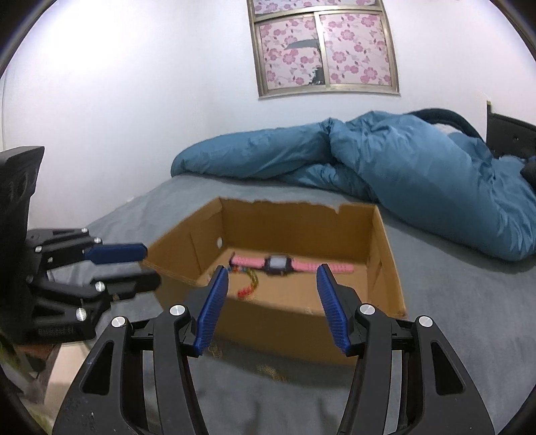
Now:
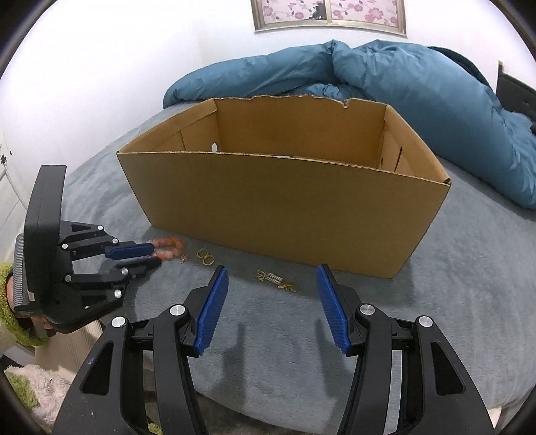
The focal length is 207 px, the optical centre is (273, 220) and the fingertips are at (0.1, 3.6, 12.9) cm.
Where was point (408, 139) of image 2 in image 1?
[386, 257]
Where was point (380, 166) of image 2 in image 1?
[367, 264]
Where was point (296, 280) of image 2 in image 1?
[287, 372]
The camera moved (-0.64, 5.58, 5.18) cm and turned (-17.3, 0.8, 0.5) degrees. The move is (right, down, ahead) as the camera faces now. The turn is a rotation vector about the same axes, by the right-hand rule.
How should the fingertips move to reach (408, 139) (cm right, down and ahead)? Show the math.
Same point in image 1: (386, 257)
Lens distortion: too large to triangulate
Estimated depth ≈ 16.0 cm
Right of the camera ≈ 13.3 cm
Down from the camera ≈ -7.9 cm
Offset = (right, down, depth) - fingertips = (13.3, -7.9, 16.0) - (0.1, 3.6, 12.9) = (13.2, -11.5, 3.1) cm
Between the fingers? no
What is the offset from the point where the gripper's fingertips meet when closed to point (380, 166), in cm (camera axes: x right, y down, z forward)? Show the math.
Same point in image 1: (367, 264)
Lens distortion: too large to triangulate
Estimated depth ≈ 29.1 cm
Right of the camera ≈ 17.0 cm
Down from the camera ≈ -8.6 cm
Offset = (right, down, depth) - fingertips = (17.0, -8.6, 29.1) - (0.1, 3.6, 12.9) = (16.9, -12.2, 16.2) cm
Between the fingers? no
